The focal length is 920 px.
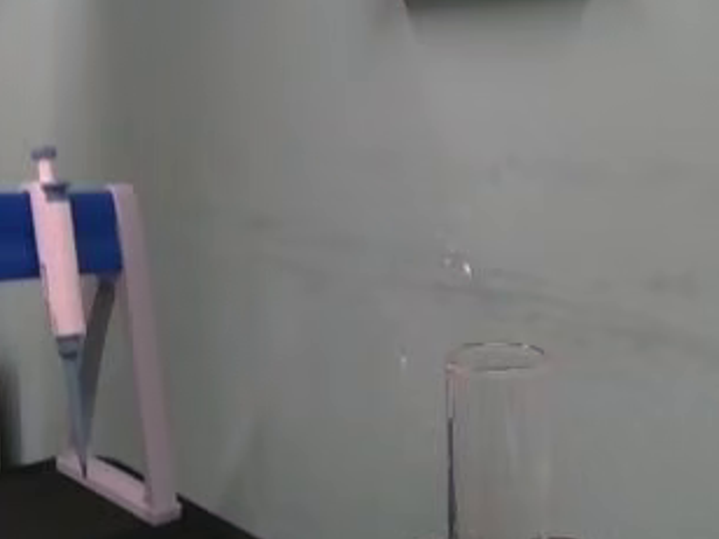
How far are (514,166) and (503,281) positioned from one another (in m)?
0.113

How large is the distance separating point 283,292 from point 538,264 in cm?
39.1

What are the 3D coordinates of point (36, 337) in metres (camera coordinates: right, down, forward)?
(-0.578, 0.121, 1.712)

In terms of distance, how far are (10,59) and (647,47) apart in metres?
1.269

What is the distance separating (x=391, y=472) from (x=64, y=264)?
474 mm

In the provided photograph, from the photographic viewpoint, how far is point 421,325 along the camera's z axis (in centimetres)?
98.8

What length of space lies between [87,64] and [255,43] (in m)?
0.433

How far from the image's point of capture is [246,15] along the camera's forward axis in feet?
3.823

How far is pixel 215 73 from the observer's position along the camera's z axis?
4.009ft

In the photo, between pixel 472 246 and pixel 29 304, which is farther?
pixel 29 304

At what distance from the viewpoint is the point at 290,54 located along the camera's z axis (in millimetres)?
1109

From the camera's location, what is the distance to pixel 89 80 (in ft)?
4.821

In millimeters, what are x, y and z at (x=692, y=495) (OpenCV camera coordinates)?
(285, 194, 769)

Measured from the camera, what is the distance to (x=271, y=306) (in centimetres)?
117.7

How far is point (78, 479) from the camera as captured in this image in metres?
0.867

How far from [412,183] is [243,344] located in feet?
1.228

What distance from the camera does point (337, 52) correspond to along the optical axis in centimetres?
104.9

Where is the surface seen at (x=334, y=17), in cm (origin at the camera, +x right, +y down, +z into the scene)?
(-2.7, -28.8, 104.8)

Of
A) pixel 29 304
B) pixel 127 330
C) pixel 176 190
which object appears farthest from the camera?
pixel 29 304

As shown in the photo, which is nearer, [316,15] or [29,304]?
[316,15]

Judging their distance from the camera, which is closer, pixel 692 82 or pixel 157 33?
pixel 692 82

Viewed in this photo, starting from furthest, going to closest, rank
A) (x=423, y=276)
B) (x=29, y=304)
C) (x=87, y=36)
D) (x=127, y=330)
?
(x=29, y=304) > (x=87, y=36) > (x=423, y=276) > (x=127, y=330)

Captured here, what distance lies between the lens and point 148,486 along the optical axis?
0.788 metres
